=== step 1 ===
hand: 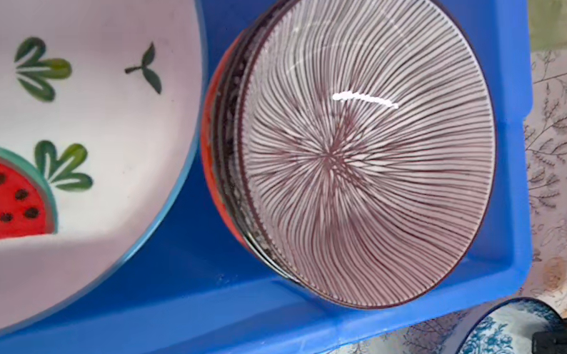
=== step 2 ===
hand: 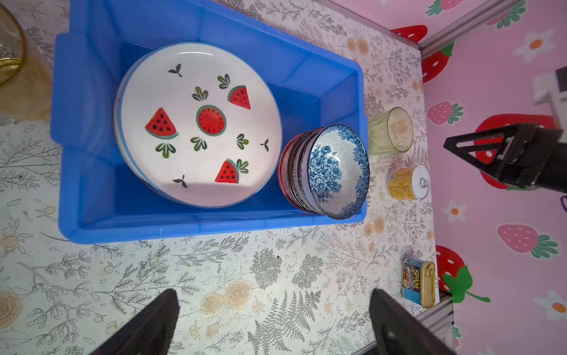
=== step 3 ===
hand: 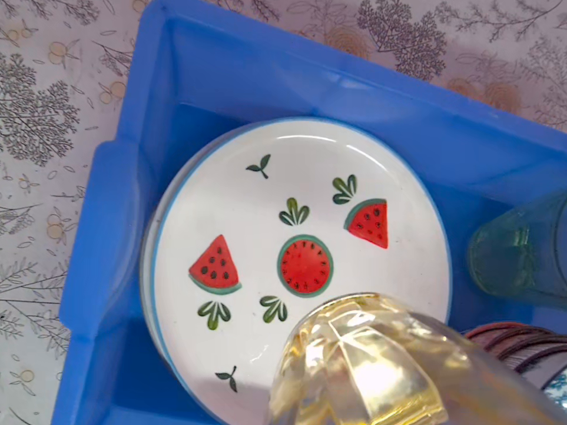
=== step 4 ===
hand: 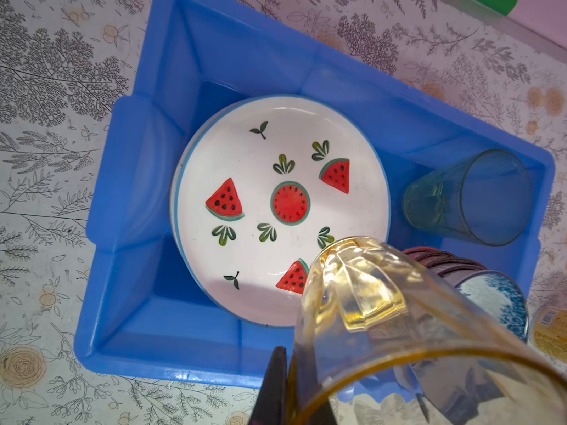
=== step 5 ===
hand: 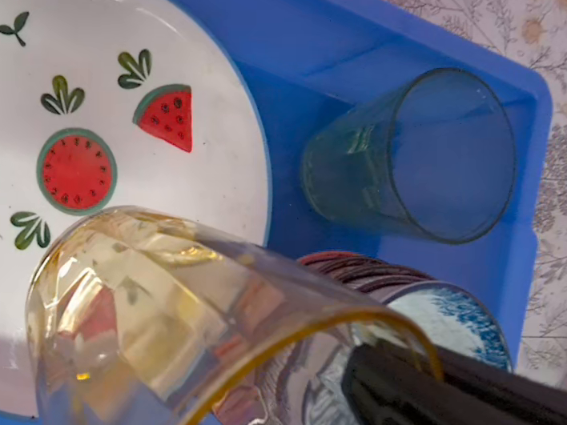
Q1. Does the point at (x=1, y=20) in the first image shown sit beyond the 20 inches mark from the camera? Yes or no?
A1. no

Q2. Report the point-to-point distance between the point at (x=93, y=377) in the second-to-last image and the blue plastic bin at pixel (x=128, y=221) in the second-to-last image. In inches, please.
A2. 7.8 inches

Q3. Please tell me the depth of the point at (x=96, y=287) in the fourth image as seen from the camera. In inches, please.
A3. 6.1 inches

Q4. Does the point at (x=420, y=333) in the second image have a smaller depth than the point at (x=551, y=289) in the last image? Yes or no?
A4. yes

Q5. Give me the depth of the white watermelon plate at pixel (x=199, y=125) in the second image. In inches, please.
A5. 10.7 inches

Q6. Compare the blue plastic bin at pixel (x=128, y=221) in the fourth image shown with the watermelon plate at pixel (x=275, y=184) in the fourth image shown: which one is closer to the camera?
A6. the blue plastic bin

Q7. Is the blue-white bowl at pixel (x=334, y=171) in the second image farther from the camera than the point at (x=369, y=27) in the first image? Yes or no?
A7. yes

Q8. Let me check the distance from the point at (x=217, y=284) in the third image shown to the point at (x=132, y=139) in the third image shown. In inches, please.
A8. 4.1 inches

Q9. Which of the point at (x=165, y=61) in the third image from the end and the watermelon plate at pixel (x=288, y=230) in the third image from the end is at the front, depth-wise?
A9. the point at (x=165, y=61) in the third image from the end

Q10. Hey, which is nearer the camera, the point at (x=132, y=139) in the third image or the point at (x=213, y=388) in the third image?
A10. the point at (x=132, y=139) in the third image

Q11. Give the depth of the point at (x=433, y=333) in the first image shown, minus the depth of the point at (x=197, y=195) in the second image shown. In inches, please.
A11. 2.2 inches

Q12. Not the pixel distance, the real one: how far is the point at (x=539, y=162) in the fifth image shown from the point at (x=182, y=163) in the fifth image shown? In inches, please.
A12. 7.7 inches

